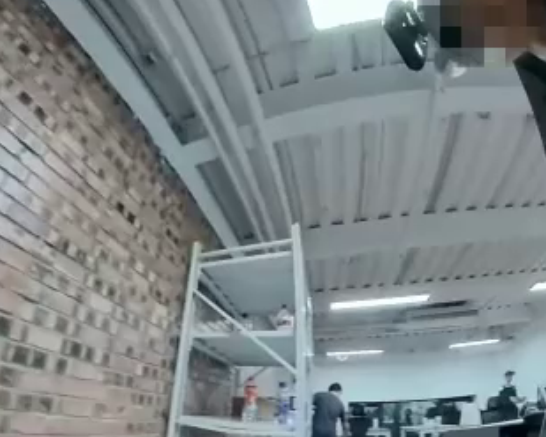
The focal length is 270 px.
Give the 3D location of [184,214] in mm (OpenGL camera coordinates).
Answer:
(-526, 37, -1594)

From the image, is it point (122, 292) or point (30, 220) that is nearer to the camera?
point (30, 220)

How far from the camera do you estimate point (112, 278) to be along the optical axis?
2.772ft

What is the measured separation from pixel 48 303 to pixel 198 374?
1079mm

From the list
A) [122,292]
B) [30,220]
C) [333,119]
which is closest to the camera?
[30,220]

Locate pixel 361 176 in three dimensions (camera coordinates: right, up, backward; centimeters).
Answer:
(80.6, 39.9, -260.7)

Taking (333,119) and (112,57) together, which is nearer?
(112,57)

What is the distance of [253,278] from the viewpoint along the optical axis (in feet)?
5.387

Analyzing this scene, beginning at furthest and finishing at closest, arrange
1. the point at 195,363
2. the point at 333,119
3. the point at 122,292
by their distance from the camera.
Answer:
the point at 333,119, the point at 195,363, the point at 122,292

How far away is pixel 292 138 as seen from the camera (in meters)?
2.275

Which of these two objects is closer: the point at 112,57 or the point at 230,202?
the point at 112,57

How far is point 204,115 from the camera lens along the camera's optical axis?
5.167ft

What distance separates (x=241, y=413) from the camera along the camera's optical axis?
1460mm

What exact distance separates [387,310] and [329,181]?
3.564m

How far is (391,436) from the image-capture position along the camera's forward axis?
442.0 centimetres

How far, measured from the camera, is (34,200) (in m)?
0.593

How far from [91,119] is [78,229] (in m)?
0.484

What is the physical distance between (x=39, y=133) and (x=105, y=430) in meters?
1.045

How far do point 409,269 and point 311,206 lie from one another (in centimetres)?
209.9

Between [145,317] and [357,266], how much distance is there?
3374 millimetres

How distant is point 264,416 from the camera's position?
124.2cm

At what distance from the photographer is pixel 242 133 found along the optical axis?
1.747m

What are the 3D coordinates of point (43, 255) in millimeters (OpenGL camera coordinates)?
(-640, -67, -576)
